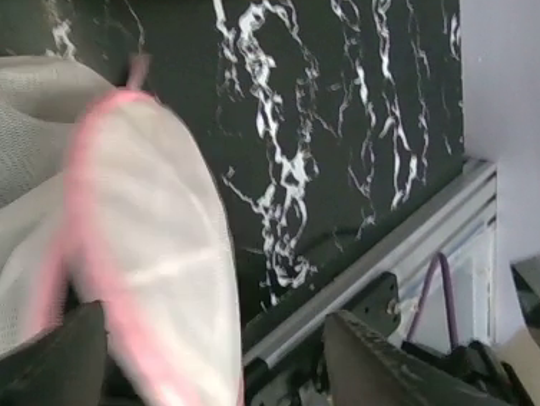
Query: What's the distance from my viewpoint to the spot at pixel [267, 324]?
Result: about 44.5 cm
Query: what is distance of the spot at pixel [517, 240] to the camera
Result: about 69.2 cm
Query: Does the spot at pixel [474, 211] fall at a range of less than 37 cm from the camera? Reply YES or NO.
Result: NO
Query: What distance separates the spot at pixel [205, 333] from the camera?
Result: about 21.6 cm
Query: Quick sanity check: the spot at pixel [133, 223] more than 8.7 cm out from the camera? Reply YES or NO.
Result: YES
